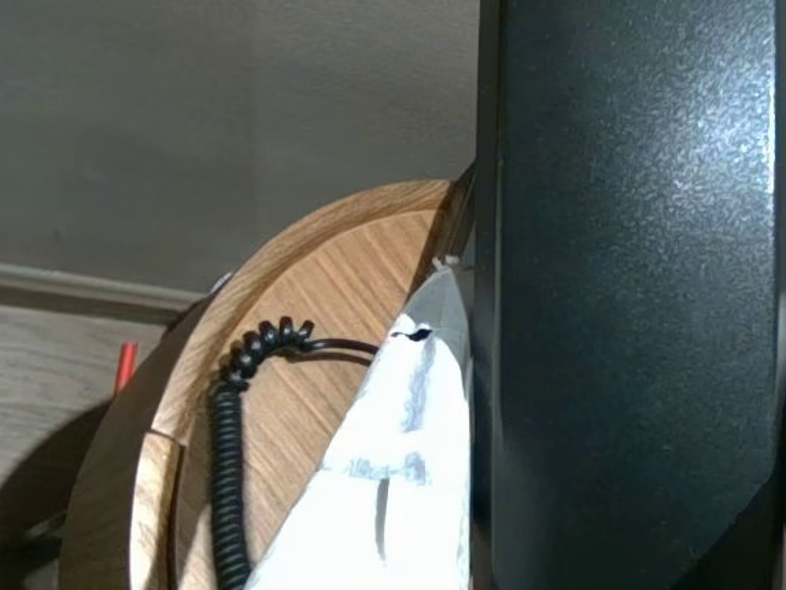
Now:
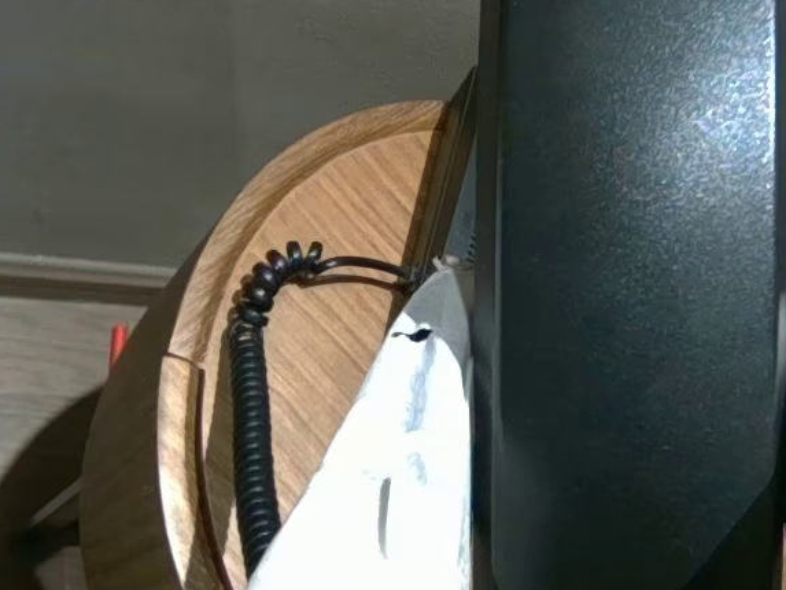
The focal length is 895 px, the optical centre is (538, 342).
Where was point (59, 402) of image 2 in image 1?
[62, 415]
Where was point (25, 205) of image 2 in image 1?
[44, 228]
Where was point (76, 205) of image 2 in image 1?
[93, 232]
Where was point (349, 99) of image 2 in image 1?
[364, 157]
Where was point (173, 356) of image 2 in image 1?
[155, 432]
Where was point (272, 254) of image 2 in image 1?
[264, 325]
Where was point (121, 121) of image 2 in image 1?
[140, 163]
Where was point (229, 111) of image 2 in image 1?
[246, 161]
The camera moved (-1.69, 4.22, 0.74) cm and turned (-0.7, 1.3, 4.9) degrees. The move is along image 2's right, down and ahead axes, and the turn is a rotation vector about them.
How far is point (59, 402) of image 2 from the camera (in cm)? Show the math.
Same point in image 1: (62, 415)
Lens distortion: small
With the camera's turn undone = (62, 415) rotated by (0.7, -1.3, -4.9) degrees = (44, 447)
Parallax in y = 447 − 402 = 45 px
Pixels from centre = 447 − 342 = 105 px
Depth = (focal length × move down − pixels from centre × move ahead) / parallax = (895 × 4.22 − 105 × 0.74) / 45 = (3776.9 − 77.7) / 45 = 3699.2 / 45 = 82.2 cm
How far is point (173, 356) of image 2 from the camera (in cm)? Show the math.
Same point in image 1: (155, 432)
Lens distortion: small
With the camera's turn undone = (155, 432) rotated by (0.7, -1.3, -4.9) degrees = (140, 455)
Parallax in y = 455 − 356 = 99 px
Pixels from centre = 455 − 342 = 113 px
Depth = (focal length × move down − pixels from centre × move ahead) / parallax = (895 × 4.22 − 113 × 0.74) / 99 = (3776.9 − 83.62) / 99 = 3693.28 / 99 = 37.3 cm
